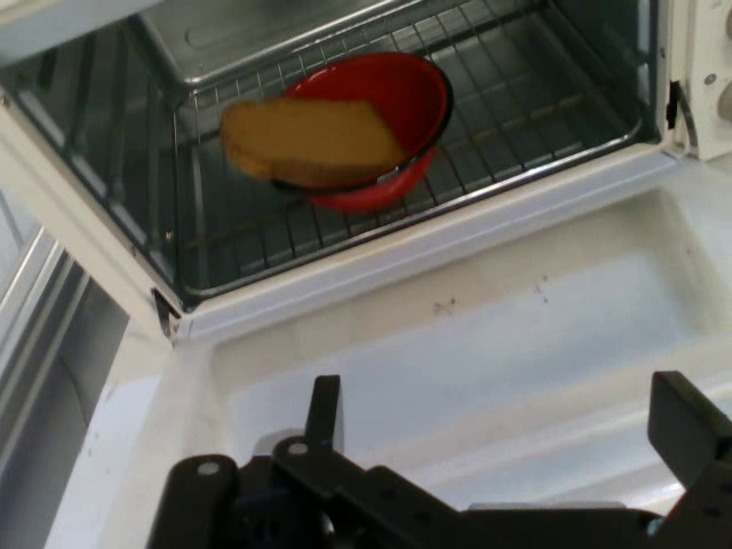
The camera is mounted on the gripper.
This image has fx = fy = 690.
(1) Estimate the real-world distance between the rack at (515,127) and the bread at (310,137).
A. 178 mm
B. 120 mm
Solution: A
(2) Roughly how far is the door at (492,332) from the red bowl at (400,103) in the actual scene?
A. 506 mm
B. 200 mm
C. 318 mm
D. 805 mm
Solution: B
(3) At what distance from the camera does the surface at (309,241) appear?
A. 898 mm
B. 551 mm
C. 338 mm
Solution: B
